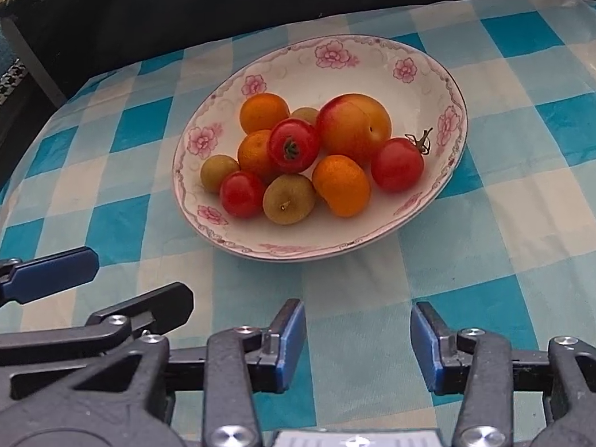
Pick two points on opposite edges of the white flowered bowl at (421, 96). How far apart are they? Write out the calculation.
True span ≈ 17.8 cm
Opposite edges: (183, 213), (455, 83)
Span in the image = √((455 − 183)² + (213 − 83)²) = 301 px
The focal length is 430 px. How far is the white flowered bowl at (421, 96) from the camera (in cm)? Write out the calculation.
Distance = focal length × true span / span in the image = 430 × 17.8 / 301 = 25.4 cm
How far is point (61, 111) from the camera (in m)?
0.383
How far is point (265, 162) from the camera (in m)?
0.245
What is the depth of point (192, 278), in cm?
24.4
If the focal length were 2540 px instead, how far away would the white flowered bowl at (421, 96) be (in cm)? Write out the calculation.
Distance = focal length × true span / span in the image = 2540 × 17.8 / 301 = 150.2 cm
